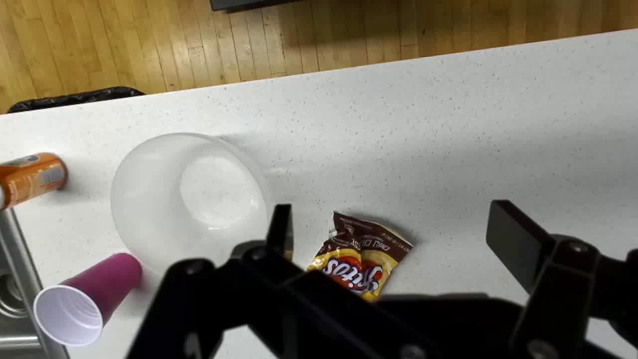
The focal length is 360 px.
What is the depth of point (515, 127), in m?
0.467
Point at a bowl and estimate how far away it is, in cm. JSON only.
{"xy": [189, 194], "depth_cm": 53.2}
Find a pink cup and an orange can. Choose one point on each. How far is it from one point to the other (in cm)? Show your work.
Pink cup: pixel (107, 281), depth ≈ 50.1 cm
Orange can: pixel (34, 177), depth ≈ 48.4 cm
Gap across the image ≈ 16.8 cm
Depth gap = 50.1 - 48.4 = 1.7 cm
Distance = sqrt(gap across the image^2 + depth gap^2) = sqrt(16.8^2 + 1.7^2) = 16.9 cm
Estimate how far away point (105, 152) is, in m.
0.526
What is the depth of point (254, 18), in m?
1.311
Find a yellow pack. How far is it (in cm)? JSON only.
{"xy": [362, 251], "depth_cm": 50.7}
